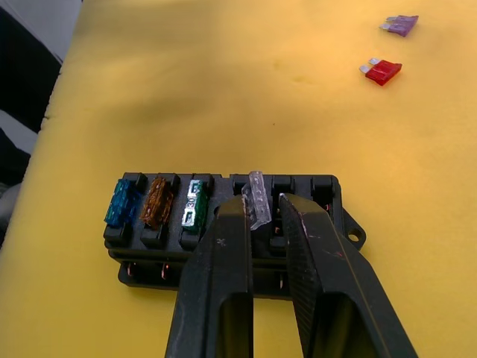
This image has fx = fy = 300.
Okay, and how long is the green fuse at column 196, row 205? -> About 0.021 m, I think.
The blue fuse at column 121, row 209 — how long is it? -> That's around 0.020 m.
